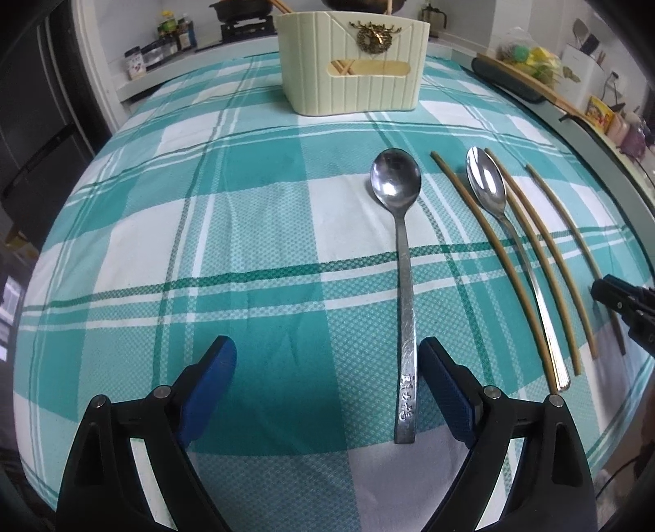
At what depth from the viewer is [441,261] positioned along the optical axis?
0.138 meters

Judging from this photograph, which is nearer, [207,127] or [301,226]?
[301,226]

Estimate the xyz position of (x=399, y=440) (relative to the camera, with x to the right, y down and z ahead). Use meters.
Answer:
(0.033, 0.075, 0.090)

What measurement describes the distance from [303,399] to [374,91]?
0.288 m

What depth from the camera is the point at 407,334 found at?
0.117m

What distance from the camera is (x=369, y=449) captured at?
8.9cm

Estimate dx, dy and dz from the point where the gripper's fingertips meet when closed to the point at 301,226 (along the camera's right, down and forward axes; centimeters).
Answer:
(-1.4, -6.2, 2.3)

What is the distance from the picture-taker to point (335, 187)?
0.565 feet

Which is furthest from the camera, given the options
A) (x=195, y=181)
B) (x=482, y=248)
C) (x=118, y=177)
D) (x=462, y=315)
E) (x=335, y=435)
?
(x=118, y=177)

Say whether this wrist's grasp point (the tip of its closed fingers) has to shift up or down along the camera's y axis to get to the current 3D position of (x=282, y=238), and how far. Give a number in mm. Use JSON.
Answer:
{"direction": "up", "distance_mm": 54}

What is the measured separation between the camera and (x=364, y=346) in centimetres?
11.5

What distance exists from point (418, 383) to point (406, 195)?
0.372 ft

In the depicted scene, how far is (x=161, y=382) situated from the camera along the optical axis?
10.3cm

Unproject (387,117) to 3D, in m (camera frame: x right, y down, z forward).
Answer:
(0.069, -0.172, 0.239)

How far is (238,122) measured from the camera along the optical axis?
23.7 centimetres

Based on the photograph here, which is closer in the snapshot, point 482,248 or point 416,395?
point 416,395

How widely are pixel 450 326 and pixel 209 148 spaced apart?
0.829 ft

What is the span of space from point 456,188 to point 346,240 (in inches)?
4.28

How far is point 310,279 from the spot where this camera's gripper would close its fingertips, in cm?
3.1

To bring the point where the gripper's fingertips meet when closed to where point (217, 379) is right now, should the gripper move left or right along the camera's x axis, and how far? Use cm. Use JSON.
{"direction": "left", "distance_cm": 4.3}

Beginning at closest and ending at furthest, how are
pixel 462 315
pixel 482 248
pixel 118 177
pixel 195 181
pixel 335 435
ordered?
1. pixel 335 435
2. pixel 462 315
3. pixel 482 248
4. pixel 195 181
5. pixel 118 177

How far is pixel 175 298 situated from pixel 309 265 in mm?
82

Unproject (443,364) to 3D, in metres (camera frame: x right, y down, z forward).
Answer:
(0.046, 0.037, 0.086)

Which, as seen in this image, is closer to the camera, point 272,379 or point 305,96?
point 272,379

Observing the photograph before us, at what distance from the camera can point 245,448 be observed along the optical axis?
89mm

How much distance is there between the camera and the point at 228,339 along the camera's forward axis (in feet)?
0.346

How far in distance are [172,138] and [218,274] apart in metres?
0.229
